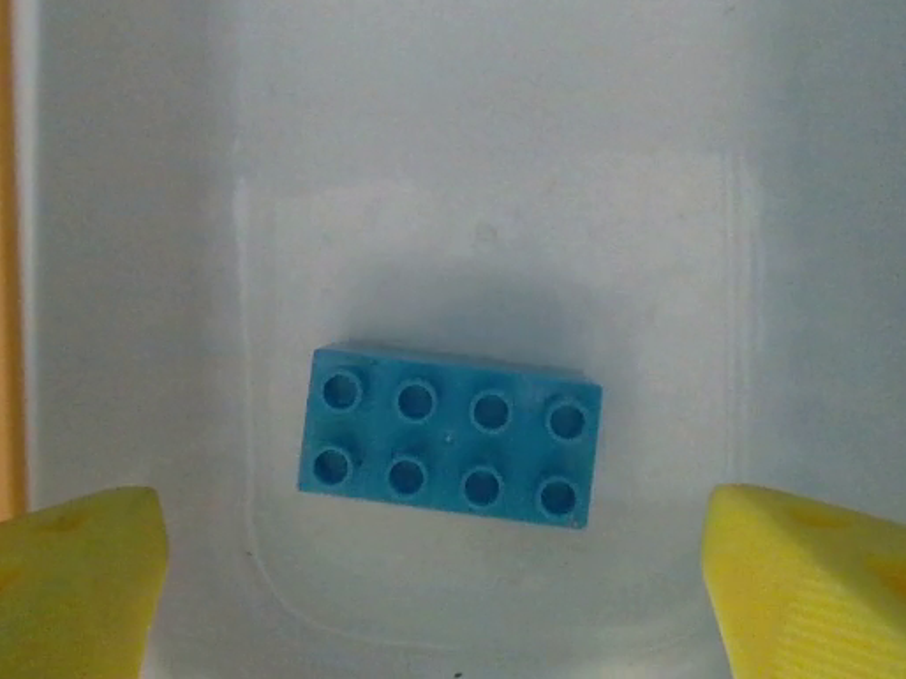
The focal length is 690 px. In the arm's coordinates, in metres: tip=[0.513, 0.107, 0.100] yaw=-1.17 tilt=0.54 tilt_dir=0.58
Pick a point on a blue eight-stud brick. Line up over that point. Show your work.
Blue eight-stud brick: pixel (453, 455)
Going straight down, the gripper lands at: (459, 440)
Error right in the picture ≈ -0.002 m
Error up in the picture ≈ -0.004 m
Picture right, in the arm's axes = (cos(yaw), sin(yaw)) = (cos(-1.17), sin(-1.17)) = (0.390, -0.921)
Picture up, in the arm's axes = (-sin(yaw), cos(yaw)) = (0.921, 0.390)
Move = error right · picture right + error up · picture up = -0.002 · (0.390, -0.921) + (-0.004) · (0.921, 0.390) = (-0.004, 0.000) m
New position = tip + move = (0.513, 0.107) + (-0.004, 0.000) = (0.509, 0.107) m
Length of the move = √((-0.004)² + 0.000²) = 0.004 m
Lined up before moving (within 0.02 m)? 0.004 < 0.02, so yes
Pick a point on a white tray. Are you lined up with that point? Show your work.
White tray: pixel (473, 99)
Going straight down, the gripper lands at: (459, 440)
Error right in the picture ≈ 0.003 m
Error up in the picture ≈ 0.081 m
Picture right, in the arm's axes = (cos(yaw), sin(yaw)) = (cos(-1.17), sin(-1.17)) = (0.390, -0.921)
Picture up, in the arm's axes = (-sin(yaw), cos(yaw)) = (0.921, 0.390)
Move = error right · picture right + error up · picture up = 0.003 · (0.390, -0.921) + 0.081 · (0.921, 0.390) = (0.076, 0.029) m
New position = tip + move = (0.513, 0.107) + (0.076, 0.029) = (0.589, 0.136) m
Length of the move = √(0.076² + 0.029²) = 0.081 m
Lined up (within 0.02 m)? 0.081 ≥ 0.02, so no
